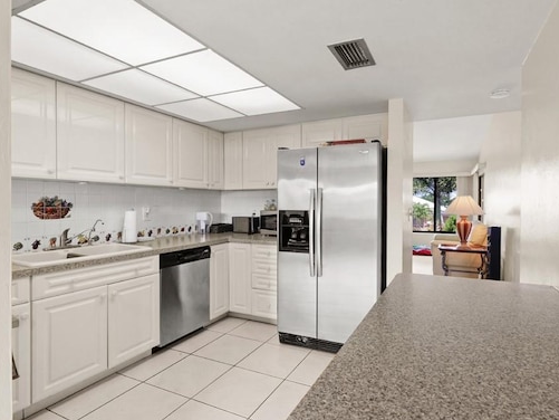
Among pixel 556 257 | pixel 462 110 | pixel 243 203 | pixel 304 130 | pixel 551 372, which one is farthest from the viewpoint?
pixel 243 203

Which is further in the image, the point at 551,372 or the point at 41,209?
the point at 41,209

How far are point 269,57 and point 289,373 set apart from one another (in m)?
2.25

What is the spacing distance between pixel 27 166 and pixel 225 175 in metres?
2.10

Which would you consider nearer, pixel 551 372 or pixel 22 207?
pixel 551 372

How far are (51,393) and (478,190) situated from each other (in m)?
8.53

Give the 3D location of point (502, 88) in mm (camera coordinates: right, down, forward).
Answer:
(1761, -954, 2439)

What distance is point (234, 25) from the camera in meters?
1.72

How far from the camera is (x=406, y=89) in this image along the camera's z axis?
257cm

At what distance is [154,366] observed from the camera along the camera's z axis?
2.67m

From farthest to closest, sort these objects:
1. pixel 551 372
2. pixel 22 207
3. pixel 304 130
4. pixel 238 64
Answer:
pixel 304 130 → pixel 22 207 → pixel 238 64 → pixel 551 372

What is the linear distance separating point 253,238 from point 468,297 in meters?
2.66

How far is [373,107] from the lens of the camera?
10.0ft

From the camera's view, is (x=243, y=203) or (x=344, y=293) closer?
(x=344, y=293)

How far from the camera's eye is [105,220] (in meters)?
3.14

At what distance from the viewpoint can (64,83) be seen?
254cm

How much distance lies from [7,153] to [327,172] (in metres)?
2.18

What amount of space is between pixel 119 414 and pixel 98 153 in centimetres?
187

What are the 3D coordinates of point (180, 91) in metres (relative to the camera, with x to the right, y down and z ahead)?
(-0.78, -0.95, 2.68)

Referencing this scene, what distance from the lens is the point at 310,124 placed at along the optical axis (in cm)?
356

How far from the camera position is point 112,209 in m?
3.20

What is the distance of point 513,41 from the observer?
68.7 inches

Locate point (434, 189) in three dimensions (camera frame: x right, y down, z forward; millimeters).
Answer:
(4680, -625, 9538)
